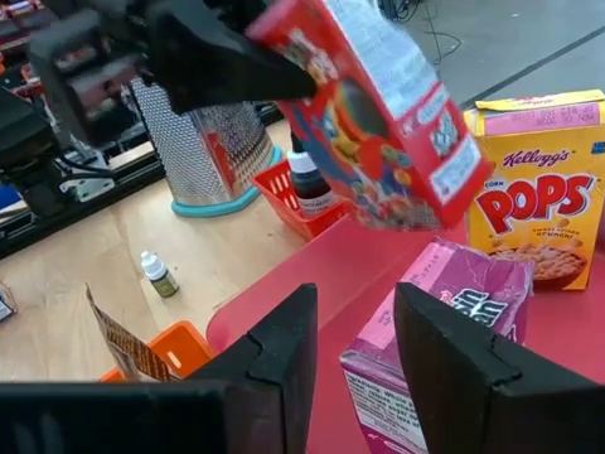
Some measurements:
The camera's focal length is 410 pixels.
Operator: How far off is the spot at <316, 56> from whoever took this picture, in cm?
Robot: The camera is separated from the spot at <316, 56> by 16.9 cm.
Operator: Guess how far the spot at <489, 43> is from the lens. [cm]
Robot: Along the camera's viewing axis, the spot at <489, 43> is 297.7 cm out.
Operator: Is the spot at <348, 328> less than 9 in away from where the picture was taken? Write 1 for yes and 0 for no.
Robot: 0
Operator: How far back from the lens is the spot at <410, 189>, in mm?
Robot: The estimated depth of the spot at <410, 189> from the camera is 172 mm.
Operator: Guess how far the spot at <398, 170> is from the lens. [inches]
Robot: Measured from the camera, the spot at <398, 170> is 6.7 in away.
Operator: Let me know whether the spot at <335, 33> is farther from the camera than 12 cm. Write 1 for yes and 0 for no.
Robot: 1
